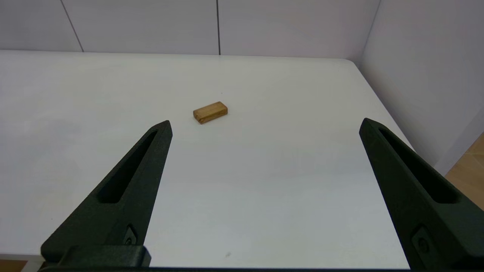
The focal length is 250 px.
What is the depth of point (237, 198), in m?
0.37
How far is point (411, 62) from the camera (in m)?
0.48
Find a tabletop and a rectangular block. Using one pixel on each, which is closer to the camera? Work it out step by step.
Tabletop: at (264, 196), depth ≈ 37.1 cm
Rectangular block: at (210, 112), depth ≈ 48.9 cm
Comparison: 37.1 < 48.9
Answer: tabletop
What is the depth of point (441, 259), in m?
0.07
